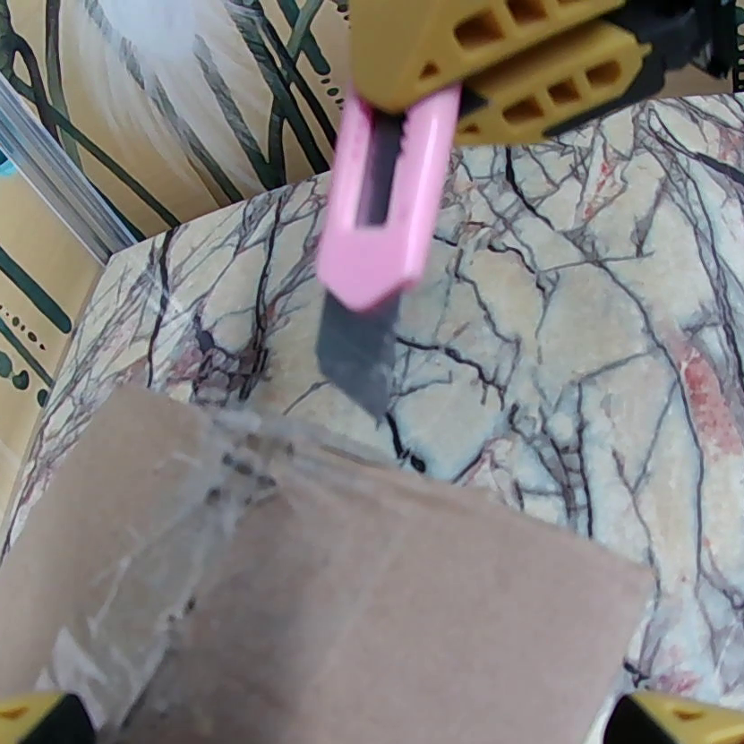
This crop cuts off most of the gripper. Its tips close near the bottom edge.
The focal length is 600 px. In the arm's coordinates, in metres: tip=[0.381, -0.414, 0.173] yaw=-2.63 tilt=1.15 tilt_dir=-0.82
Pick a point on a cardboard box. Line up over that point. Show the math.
Cardboard box: at (345, 673)
Going straight down, the gripper lands at: (319, 716)
Error right in the image: about 0.008 m
Error up in the image: about 0.006 m
Image right, in the arm's axes = (cos(yaw), sin(yaw)) = (cos(-2.63), sin(-2.63)) = (-0.872, -0.490)
Image up, in the arm's axes = (-sin(yaw), cos(yaw)) = (0.490, -0.872)
Move = error right * image right + error up * image up = 0.008 * (-0.872, -0.490) + 0.006 * (0.490, -0.872) = (-0.004, -0.009) m
New position = tip + move = (0.381, -0.414) + (-0.004, -0.009) = (0.377, -0.423) m
Distance to move = sqrt((-0.004)^2 + (-0.009)^2) = 0.010 m
Lined up before moving (within 0.02 m)? 0.010 < 0.02, so yes
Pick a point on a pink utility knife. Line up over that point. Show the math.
Pink utility knife: at (389, 176)
Going straight down, the gripper lands at: (319, 716)
Error right in the image: about 0.030 m
Error up in the image: about 0.100 m
Image right, in the arm's axes = (cos(yaw), sin(yaw)) = (cos(-2.63), sin(-2.63)) = (-0.872, -0.490)
Image up, in the arm's axes = (-sin(yaw), cos(yaw)) = (0.490, -0.872)
Move = error right * image right + error up * image up = 0.030 * (-0.872, -0.490) + 0.100 * (0.490, -0.872) = (0.023, -0.102) m
New position = tip + move = (0.381, -0.414) + (0.023, -0.102) = (0.404, -0.516) m
Distance to move = sqrt(0.023^2 + (-0.102)^2) = 0.105 m
Lined up before moving (within 0.02 m)? 0.105 >= 0.02, so no
